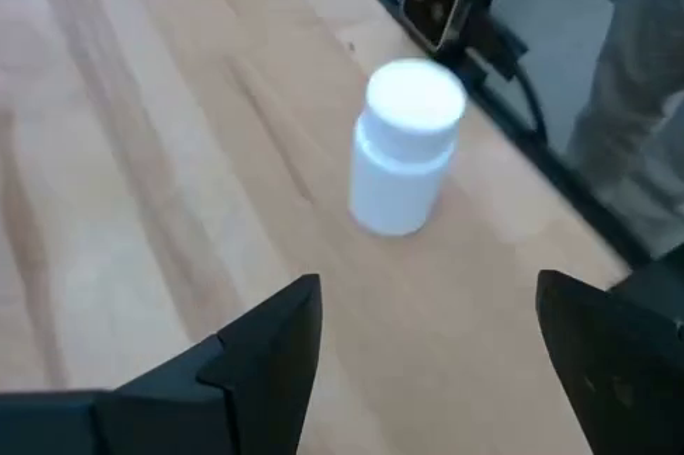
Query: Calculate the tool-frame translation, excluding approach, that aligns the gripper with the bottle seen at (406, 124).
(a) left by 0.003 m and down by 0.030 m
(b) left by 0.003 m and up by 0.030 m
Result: b
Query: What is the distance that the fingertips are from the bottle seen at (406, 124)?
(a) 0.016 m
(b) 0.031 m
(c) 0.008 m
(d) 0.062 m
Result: d
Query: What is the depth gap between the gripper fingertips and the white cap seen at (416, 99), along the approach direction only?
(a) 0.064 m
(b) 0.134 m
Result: a
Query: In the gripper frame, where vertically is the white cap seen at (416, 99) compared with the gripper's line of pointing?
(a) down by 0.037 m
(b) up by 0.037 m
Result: b
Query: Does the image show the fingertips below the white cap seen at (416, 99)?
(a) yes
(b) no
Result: a
